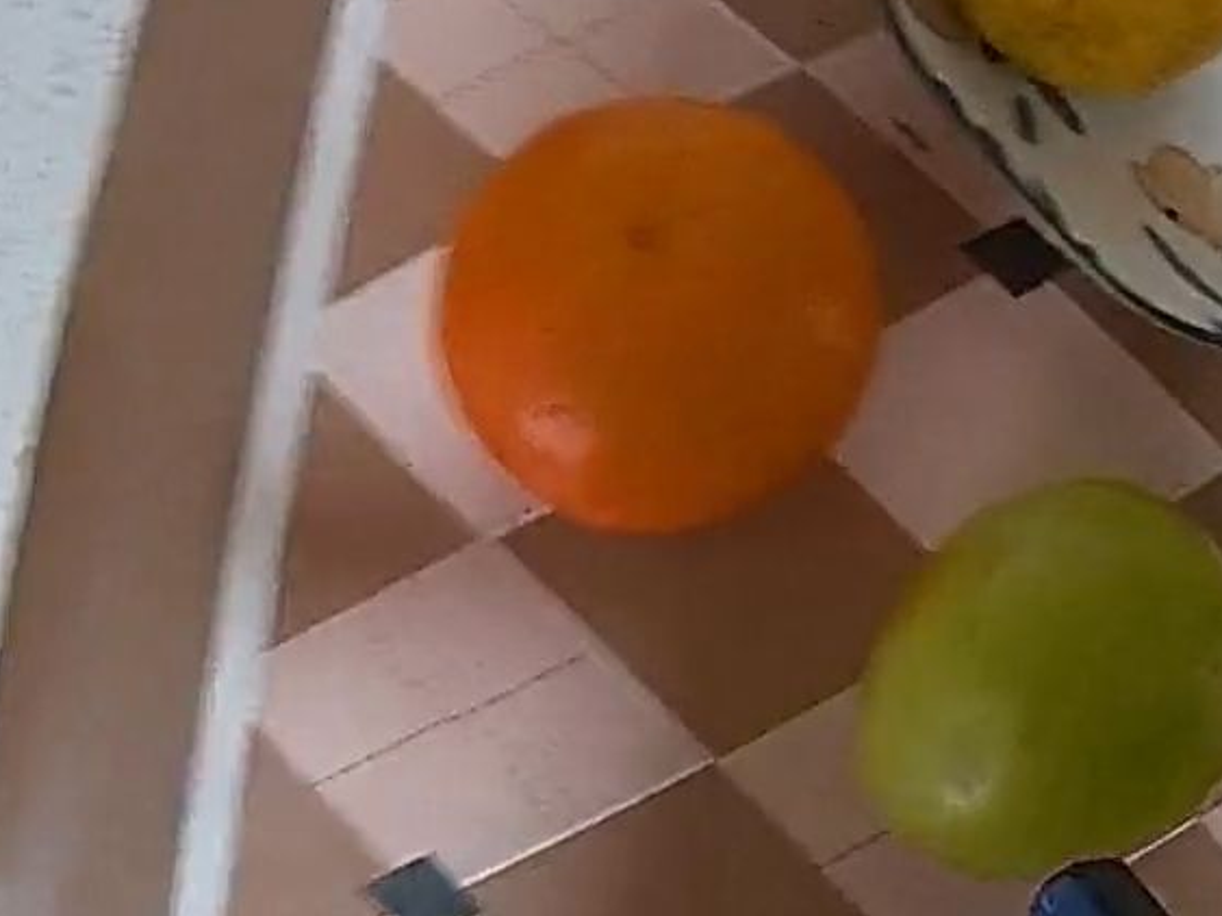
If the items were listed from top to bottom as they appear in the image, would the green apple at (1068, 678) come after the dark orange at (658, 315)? yes
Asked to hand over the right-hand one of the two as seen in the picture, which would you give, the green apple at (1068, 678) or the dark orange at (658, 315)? the green apple
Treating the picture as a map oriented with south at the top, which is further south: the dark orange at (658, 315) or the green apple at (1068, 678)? the dark orange
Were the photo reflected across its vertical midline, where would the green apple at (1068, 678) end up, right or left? left
